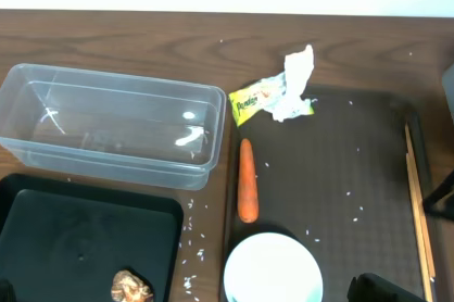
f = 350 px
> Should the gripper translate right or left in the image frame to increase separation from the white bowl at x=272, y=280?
left
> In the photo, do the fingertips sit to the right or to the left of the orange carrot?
left
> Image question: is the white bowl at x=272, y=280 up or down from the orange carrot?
down
